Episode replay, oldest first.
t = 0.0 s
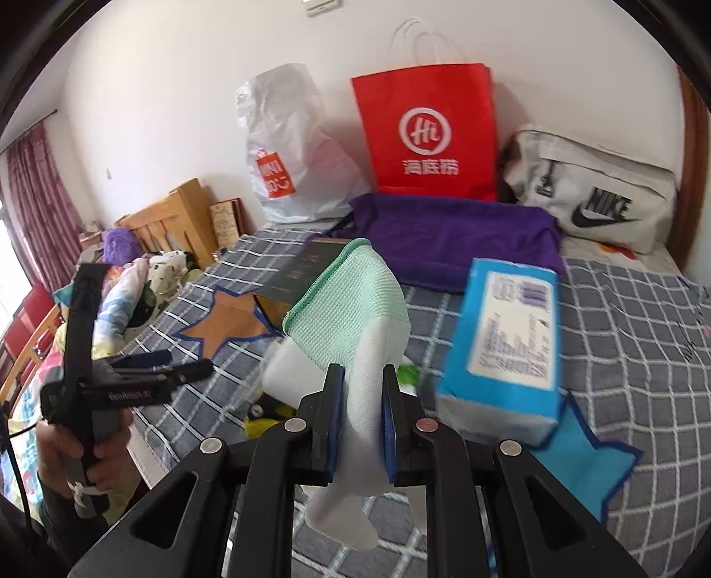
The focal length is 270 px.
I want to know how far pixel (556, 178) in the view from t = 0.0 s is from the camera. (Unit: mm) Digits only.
323
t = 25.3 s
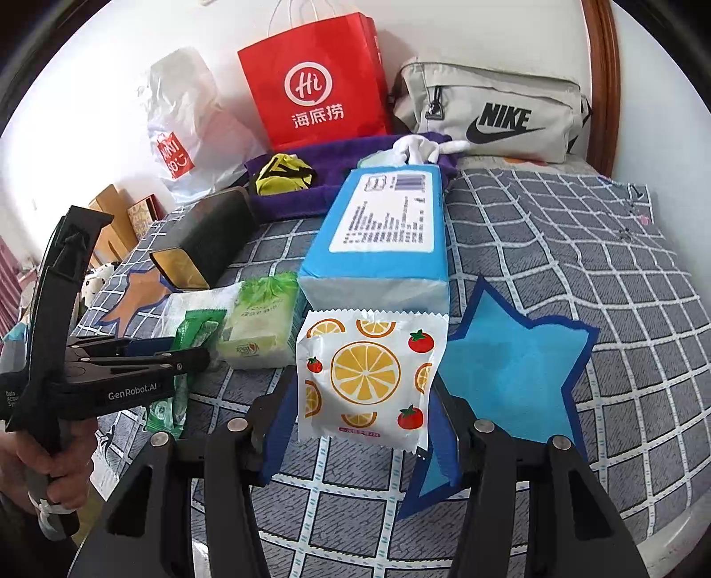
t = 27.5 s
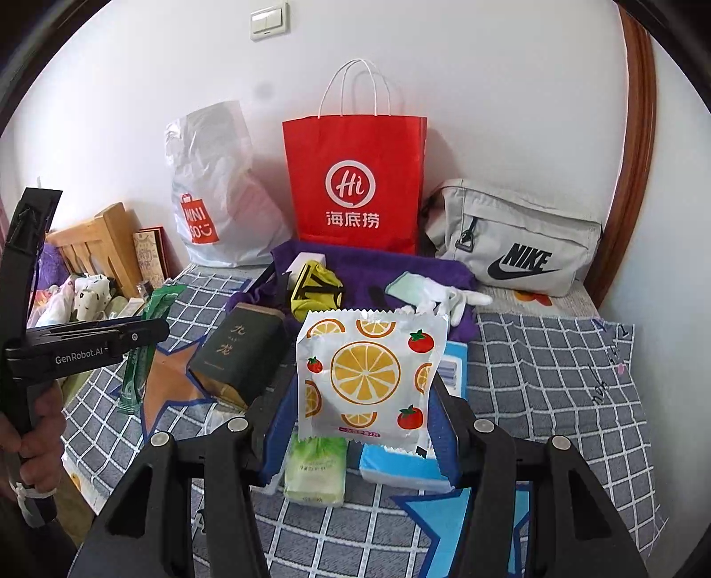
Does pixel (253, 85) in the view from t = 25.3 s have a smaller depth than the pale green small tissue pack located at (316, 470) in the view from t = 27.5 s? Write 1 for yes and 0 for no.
0
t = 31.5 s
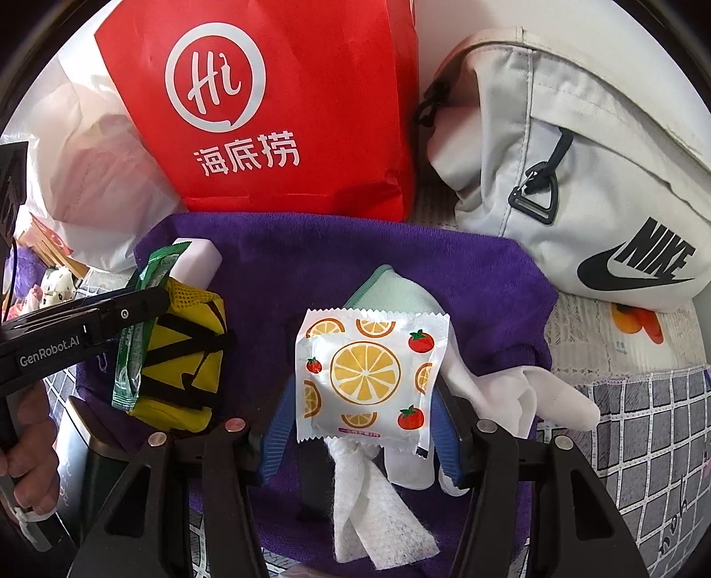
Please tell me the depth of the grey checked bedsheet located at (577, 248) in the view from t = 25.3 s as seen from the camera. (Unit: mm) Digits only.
198
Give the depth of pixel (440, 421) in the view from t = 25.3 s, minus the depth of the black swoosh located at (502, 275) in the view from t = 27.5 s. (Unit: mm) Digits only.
-356
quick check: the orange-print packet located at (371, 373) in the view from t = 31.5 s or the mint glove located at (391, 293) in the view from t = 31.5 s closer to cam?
orange-print packet
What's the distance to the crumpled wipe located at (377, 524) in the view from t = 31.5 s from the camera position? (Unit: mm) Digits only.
95
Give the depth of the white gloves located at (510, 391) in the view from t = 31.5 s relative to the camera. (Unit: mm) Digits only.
99
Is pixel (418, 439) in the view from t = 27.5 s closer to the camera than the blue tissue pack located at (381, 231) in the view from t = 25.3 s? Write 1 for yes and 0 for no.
1
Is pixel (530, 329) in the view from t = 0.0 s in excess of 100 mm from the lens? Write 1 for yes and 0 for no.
1
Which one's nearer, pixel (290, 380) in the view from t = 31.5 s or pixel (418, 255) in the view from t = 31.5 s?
pixel (290, 380) in the view from t = 31.5 s
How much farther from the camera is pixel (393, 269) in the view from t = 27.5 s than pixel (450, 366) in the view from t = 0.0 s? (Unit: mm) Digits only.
304
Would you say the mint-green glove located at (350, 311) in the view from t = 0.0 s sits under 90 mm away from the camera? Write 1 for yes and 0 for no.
0
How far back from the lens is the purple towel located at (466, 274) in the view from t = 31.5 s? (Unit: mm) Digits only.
171
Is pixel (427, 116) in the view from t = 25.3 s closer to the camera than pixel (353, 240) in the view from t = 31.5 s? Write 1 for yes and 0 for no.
0
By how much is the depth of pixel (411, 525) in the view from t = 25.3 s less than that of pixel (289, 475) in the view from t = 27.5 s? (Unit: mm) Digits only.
114
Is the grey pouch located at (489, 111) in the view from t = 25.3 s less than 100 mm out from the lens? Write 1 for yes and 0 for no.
0
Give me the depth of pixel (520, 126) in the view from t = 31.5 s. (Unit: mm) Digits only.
121
